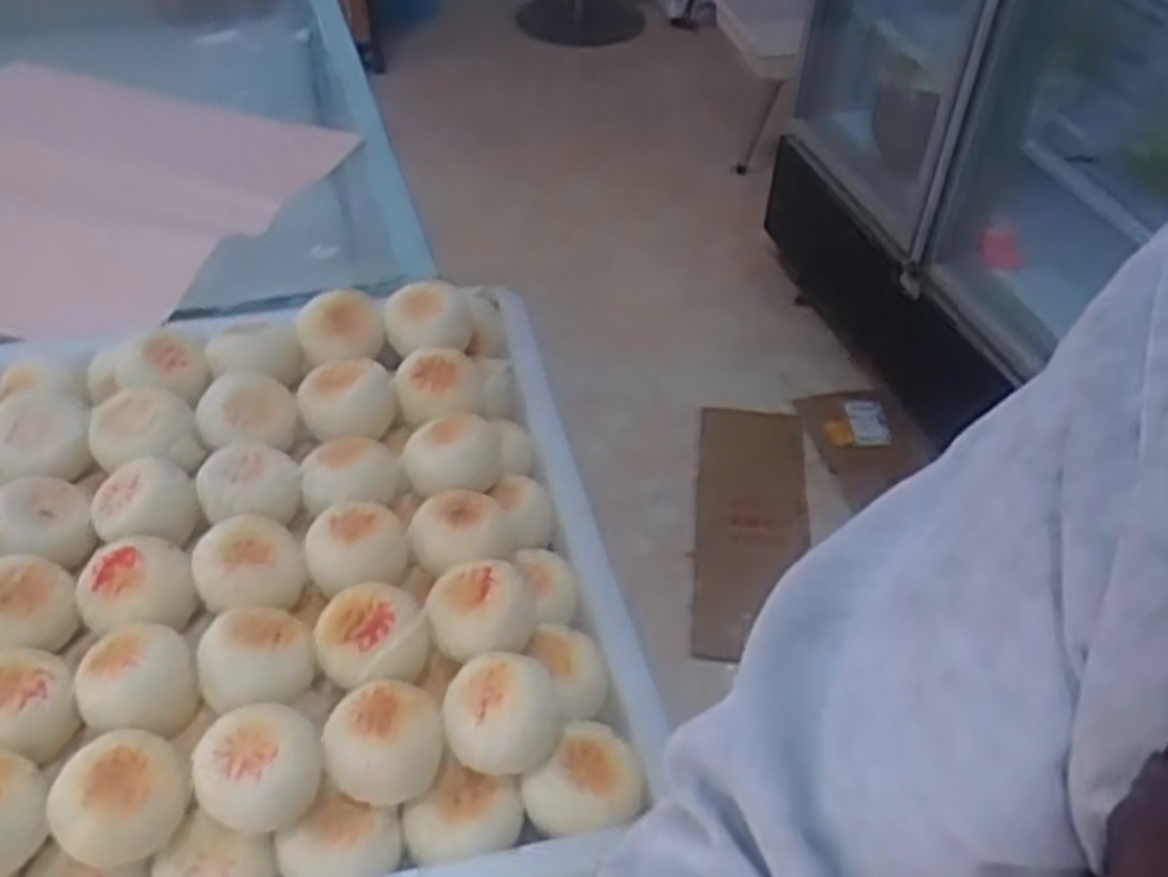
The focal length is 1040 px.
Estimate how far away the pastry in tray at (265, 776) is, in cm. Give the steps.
Edge pixels: (192, 769), (323, 769)
True size ~ 5.0 cm
Size in pixels = 323 - 192 = 131 px
Distance from the camera = focal length * true size / size in pixels = 1040 * 5.0 / 131 = 39.7 cm
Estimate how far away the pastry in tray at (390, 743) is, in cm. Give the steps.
Edge pixels: (382, 679), (382, 806)
True size ~ 5.1 cm
Size in pixels = 806 - 679 = 127 px
Distance from the camera = focal length * true size / size in pixels = 1040 * 5.1 / 127 = 41.8 cm
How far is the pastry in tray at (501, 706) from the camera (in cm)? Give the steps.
Edge pixels: (501, 652), (501, 775)
True size ~ 5.0 cm
Size in pixels = 775 - 652 = 123 px
Distance from the camera = focal length * true size / size in pixels = 1040 * 5.0 / 123 = 42.3 cm
